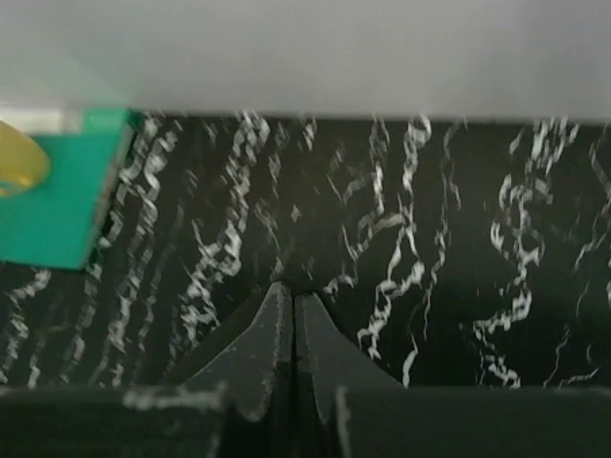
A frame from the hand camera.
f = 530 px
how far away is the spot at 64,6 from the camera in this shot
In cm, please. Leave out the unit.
54.4
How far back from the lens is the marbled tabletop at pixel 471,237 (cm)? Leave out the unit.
55.5
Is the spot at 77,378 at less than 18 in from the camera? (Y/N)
N
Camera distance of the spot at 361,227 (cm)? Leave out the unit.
59.7
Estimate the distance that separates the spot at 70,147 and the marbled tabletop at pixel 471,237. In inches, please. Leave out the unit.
22.5
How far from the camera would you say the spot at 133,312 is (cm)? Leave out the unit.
65.4
